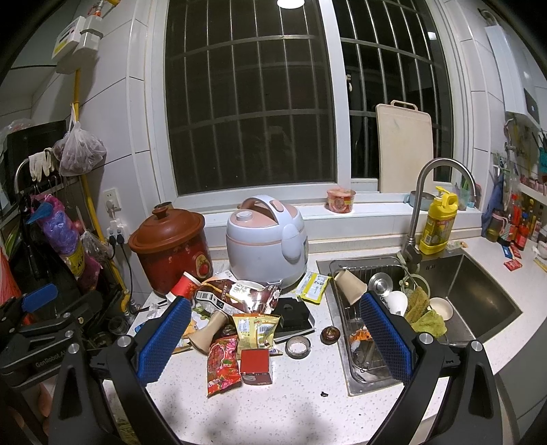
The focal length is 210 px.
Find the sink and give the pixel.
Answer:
(485, 308)

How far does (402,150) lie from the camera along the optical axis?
0.666 meters

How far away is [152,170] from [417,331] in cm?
97.2

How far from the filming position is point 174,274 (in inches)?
18.99

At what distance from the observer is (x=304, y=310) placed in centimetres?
43.5

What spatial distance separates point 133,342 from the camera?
6.2cm

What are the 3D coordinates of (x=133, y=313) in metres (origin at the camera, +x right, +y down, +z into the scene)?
(-0.660, 0.351, 0.768)

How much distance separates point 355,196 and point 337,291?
397 mm

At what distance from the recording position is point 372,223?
0.658m

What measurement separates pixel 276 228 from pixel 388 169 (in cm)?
55.8

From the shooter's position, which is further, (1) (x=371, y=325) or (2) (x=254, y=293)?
(2) (x=254, y=293)

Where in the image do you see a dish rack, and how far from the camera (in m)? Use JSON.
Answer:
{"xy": [366, 353], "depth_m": 0.349}

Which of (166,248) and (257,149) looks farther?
(257,149)

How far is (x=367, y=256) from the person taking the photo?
2.128 ft

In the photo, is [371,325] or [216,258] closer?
[371,325]

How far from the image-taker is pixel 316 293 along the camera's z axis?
1.654ft

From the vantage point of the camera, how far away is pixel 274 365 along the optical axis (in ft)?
1.138

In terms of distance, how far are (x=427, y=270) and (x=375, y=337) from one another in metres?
0.715

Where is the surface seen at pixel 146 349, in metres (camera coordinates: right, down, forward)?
(-0.051, 0.044, 0.063)
